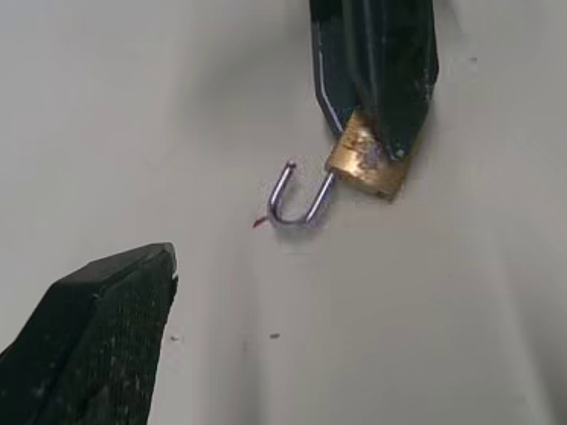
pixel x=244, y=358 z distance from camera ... 17.7 cm
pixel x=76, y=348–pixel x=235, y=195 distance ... 14.8 cm
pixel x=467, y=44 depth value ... 21.1 cm
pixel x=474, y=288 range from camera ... 16.1 cm
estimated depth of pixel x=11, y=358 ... 6.7 cm
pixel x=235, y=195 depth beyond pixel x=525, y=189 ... 4.3 cm
